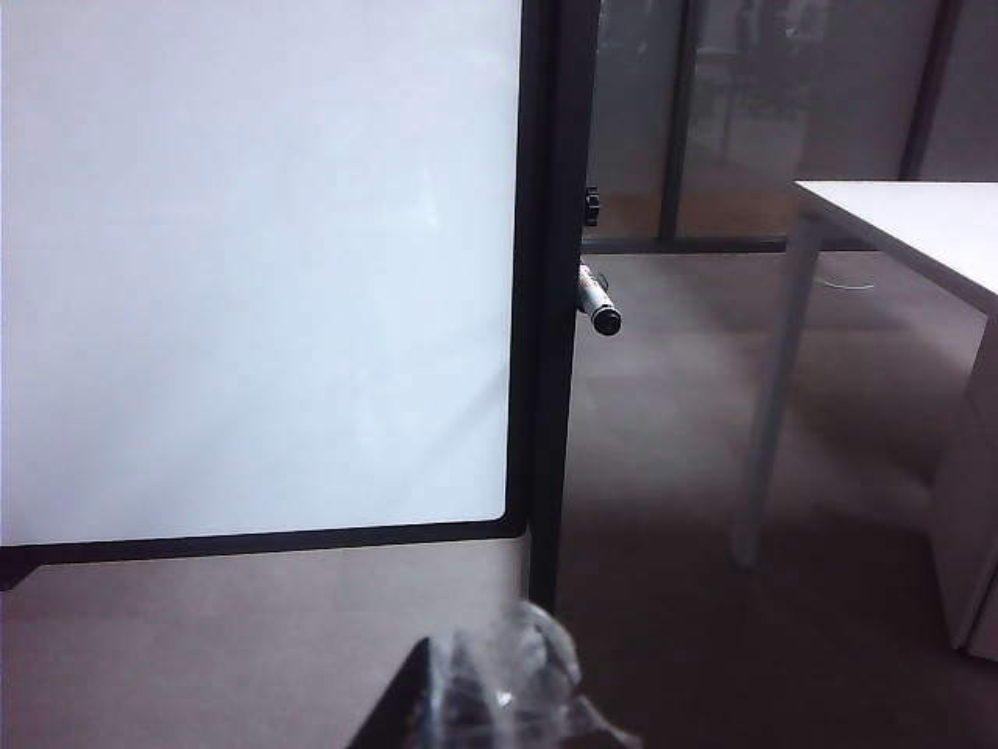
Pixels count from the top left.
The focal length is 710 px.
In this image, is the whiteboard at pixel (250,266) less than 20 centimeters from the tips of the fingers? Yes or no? no
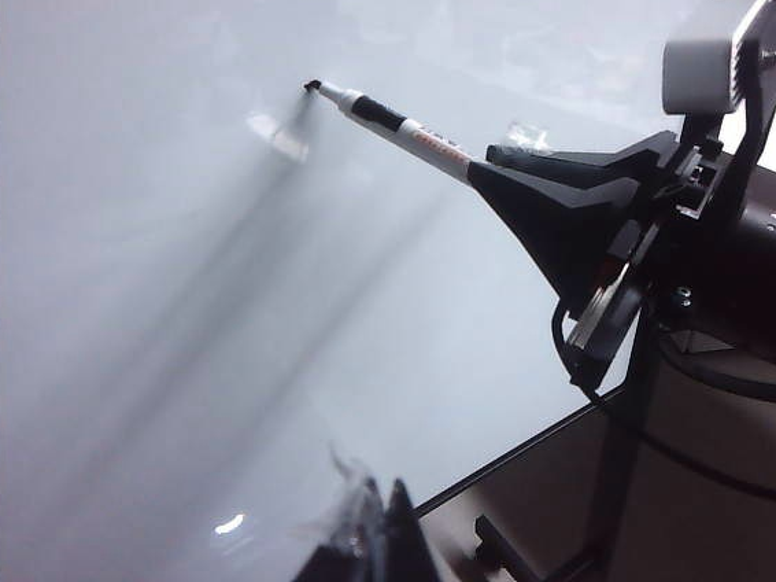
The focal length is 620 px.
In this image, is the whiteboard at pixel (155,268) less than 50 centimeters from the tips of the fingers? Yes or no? yes
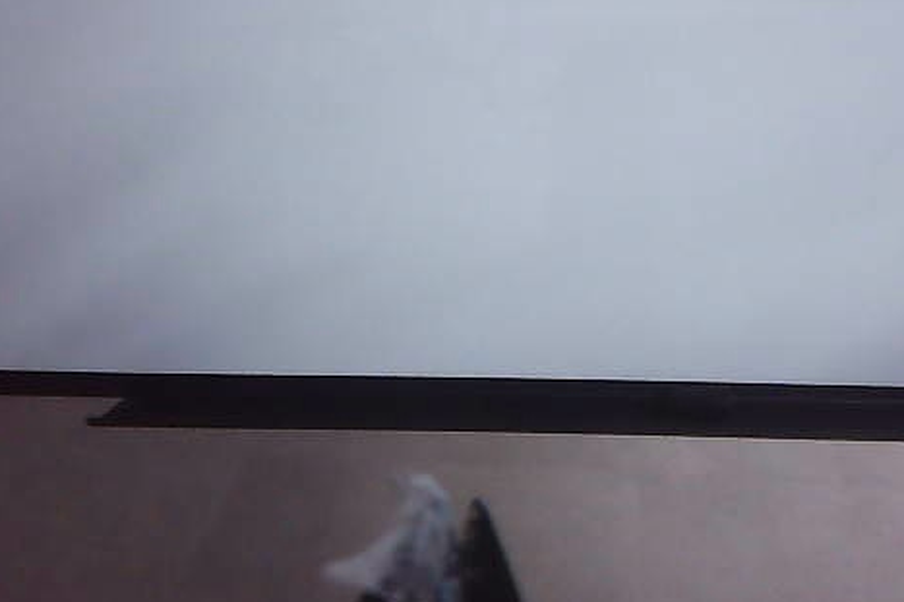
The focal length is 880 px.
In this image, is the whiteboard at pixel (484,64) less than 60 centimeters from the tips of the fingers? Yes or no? yes
